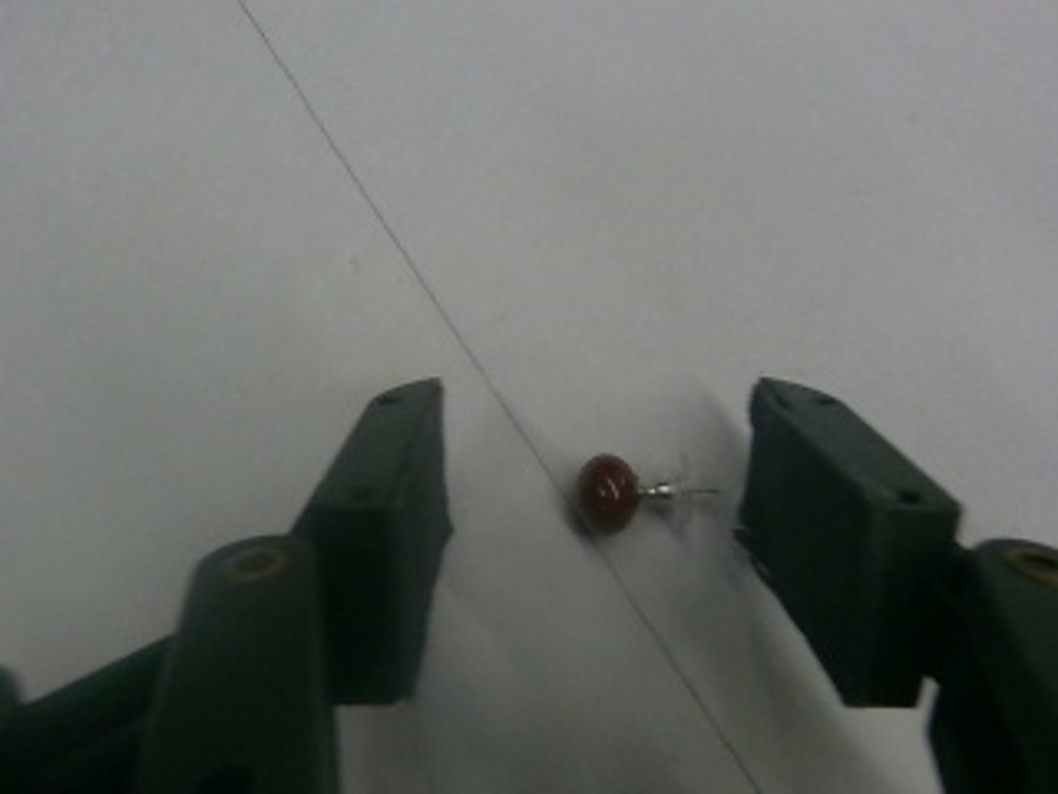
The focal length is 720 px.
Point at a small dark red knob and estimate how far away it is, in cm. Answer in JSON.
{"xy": [610, 494], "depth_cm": 10.2}
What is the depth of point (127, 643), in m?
0.101
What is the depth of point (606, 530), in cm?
10.5
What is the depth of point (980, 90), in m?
0.134
